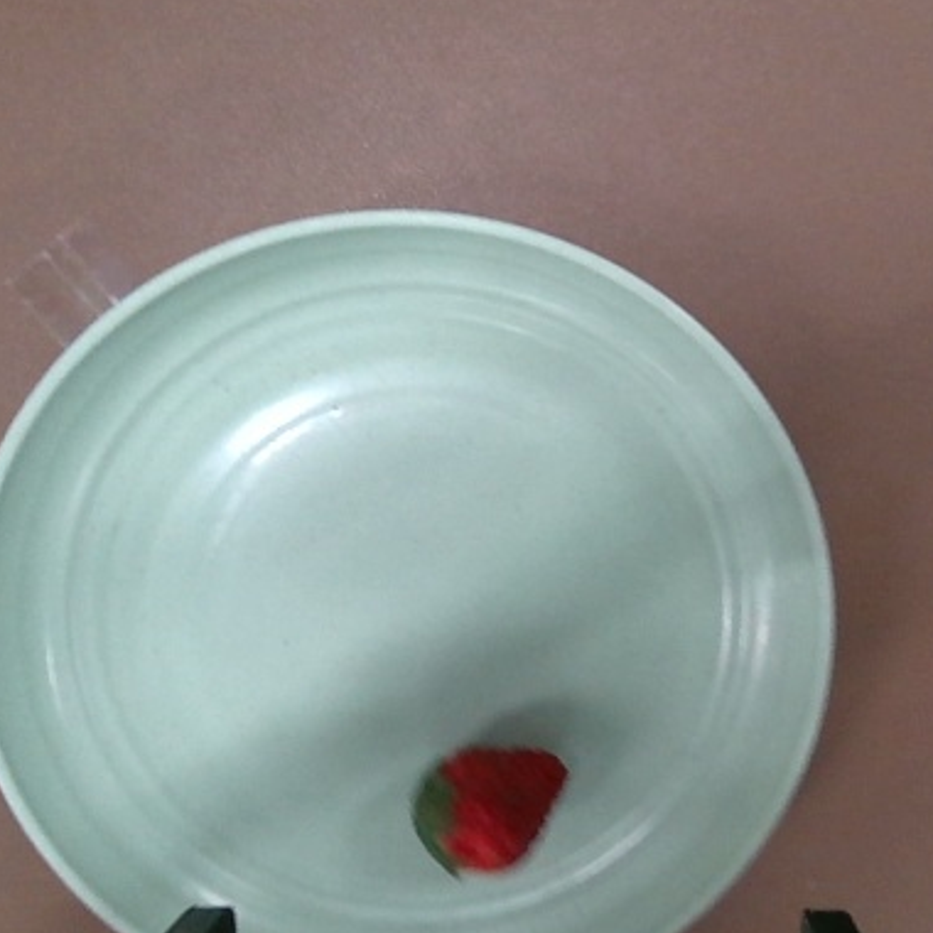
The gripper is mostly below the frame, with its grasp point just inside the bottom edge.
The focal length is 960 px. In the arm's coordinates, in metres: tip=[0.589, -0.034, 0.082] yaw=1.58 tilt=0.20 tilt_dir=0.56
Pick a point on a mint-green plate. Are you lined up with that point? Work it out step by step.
Mint-green plate: pixel (386, 492)
Where the gripper would land: (506, 727)
Gap right in the image ~ -0.026 m
Gap up in the image ~ 0.062 m
Image right, in the arm's axes = (cos(yaw), sin(yaw)) = (cos(1.58), sin(1.58)) = (-0.009, 1.000)
Image up, in the arm's axes = (-sin(yaw), cos(yaw)) = (-1.000, -0.009)
Move = gap right * image right + gap up * image up = -0.026 * (-0.009, 1.000) + 0.062 * (-1.000, -0.009) = (-0.062, -0.027) m
Goal = tip + move = (0.589, -0.034) + (-0.062, -0.027) = (0.527, -0.061) m
Distance to move = sqrt((-0.062)**2 + (-0.027)**2) = 0.068 m
Lined up (within 0.02 m)? 0.068 >= 0.02, so no
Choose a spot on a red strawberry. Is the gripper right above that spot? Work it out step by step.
Red strawberry: pixel (480, 811)
Where the gripper would land: (506, 727)
Gap right in the image ~ -0.007 m
Gap up in the image ~ -0.010 m
Image right, in the arm's axes = (cos(yaw), sin(yaw)) = (cos(1.58), sin(1.58)) = (-0.009, 1.000)
Image up, in the arm's axes = (-sin(yaw), cos(yaw)) = (-1.000, -0.009)
Move = gap right * image right + gap up * image up = -0.007 * (-0.009, 1.000) + (-0.010) * (-1.000, -0.009) = (0.010, -0.007) m
Goal = tip + move = (0.589, -0.034) + (0.010, -0.007) = (0.599, -0.041) m
Distance to move = sqrt(0.010**2 + (-0.007)**2) = 0.012 m
Lined up (within 0.02 m)? 0.012 < 0.02, so yes
